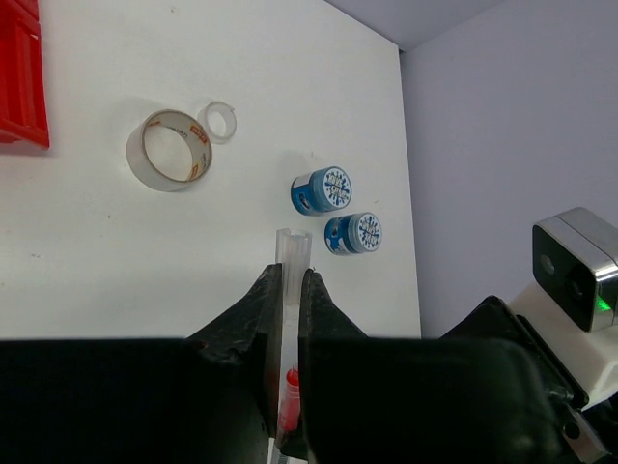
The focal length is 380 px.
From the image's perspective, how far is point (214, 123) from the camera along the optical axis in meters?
0.506

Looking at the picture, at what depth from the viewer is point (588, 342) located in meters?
0.164

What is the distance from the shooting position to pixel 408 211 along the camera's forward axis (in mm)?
811

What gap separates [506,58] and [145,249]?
0.733 m

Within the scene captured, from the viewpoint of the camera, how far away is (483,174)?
0.754 m

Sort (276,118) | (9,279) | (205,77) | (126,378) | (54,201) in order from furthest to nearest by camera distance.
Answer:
(276,118)
(205,77)
(54,201)
(9,279)
(126,378)

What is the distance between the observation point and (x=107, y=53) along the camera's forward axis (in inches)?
16.59

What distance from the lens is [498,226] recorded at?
73.1 cm

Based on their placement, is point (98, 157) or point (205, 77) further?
point (205, 77)

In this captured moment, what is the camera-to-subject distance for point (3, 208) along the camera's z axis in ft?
1.133

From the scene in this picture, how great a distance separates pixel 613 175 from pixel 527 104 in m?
0.192

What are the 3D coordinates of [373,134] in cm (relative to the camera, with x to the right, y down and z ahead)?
(12.7, -19.9, 75.0)

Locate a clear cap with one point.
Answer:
(294, 250)

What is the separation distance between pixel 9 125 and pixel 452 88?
774mm

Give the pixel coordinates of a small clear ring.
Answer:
(220,123)

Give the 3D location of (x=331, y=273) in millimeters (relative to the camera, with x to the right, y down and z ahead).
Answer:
(38, 62, 632)

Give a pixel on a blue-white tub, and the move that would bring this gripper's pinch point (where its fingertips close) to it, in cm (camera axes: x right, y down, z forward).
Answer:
(322, 190), offset (2.4, -8.0, 38.9)

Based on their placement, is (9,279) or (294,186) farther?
(294,186)

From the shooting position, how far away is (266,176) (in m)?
0.559

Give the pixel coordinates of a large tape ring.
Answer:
[170,151]

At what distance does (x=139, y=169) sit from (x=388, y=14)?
0.601 metres
